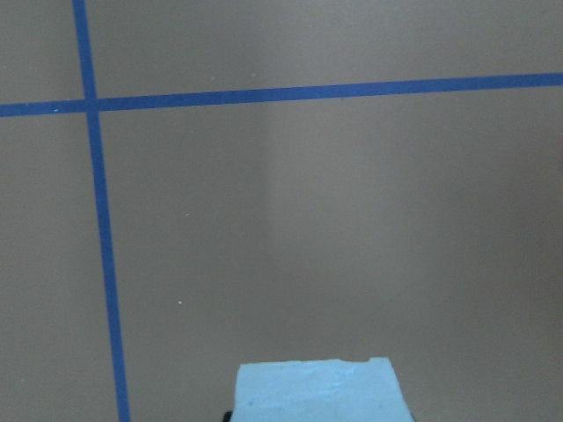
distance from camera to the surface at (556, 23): 312 mm
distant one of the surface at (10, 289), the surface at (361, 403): the surface at (10, 289)
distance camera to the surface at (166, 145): 322 mm
